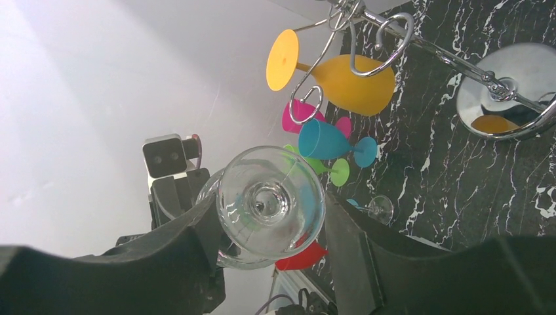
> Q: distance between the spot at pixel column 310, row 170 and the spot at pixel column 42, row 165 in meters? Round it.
0.77m
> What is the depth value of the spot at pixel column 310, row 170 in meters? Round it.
0.15m
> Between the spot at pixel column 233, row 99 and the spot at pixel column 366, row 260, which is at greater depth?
the spot at pixel column 233, row 99
